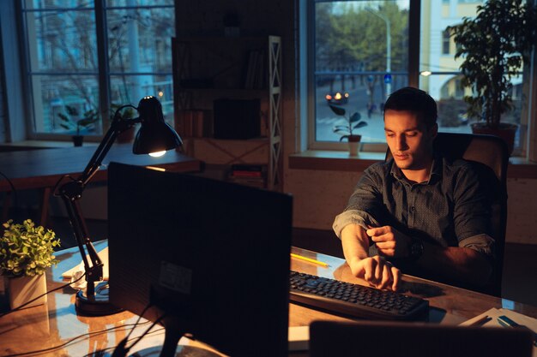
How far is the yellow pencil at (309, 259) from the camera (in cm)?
204.6
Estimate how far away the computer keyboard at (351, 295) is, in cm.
162.4
